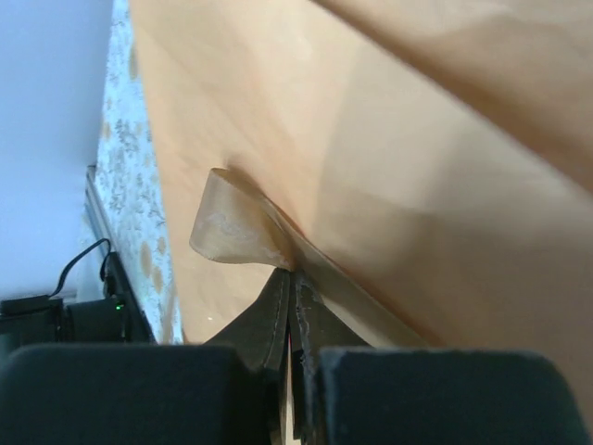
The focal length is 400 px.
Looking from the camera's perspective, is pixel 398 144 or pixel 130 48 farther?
pixel 130 48

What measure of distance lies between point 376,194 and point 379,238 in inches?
0.51

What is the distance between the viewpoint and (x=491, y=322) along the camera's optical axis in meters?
0.10

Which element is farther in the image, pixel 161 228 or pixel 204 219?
pixel 161 228

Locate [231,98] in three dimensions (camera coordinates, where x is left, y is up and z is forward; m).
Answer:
(0.025, 0.048, 0.155)

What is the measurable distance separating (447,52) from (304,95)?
0.147 feet

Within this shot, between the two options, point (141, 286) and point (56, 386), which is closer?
point (56, 386)

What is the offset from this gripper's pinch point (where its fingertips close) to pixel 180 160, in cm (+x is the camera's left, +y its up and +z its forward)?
(5.3, 4.9, 4.2)

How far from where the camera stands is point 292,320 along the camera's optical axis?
0.315 feet

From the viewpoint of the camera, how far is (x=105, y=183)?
1.850ft

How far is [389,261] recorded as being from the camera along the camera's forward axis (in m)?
0.12

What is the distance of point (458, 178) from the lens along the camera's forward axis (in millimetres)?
97

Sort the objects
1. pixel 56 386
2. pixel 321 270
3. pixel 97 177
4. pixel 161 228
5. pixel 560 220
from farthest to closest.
pixel 97 177, pixel 161 228, pixel 321 270, pixel 560 220, pixel 56 386

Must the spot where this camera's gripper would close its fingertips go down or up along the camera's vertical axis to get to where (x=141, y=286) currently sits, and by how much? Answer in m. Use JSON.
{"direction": "down", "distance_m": 0.052}

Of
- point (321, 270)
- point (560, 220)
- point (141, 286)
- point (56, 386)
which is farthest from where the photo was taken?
point (141, 286)

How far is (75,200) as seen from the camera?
0.68 meters

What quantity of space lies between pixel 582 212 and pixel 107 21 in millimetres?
630

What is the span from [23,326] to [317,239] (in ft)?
1.26

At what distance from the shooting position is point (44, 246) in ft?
2.29

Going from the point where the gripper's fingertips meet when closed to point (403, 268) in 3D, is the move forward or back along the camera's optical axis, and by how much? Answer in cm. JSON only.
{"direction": "back", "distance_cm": 3.6}

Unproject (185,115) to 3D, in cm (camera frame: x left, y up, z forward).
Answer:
(5.0, 4.8, 17.9)

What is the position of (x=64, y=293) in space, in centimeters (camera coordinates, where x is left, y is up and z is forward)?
(43.1, -13.2, 73.4)

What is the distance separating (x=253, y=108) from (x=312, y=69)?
1.23 inches

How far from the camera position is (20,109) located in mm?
558

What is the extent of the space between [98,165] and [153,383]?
25.14 inches

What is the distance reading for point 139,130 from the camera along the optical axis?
17.06 inches

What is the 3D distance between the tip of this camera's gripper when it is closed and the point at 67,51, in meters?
0.57
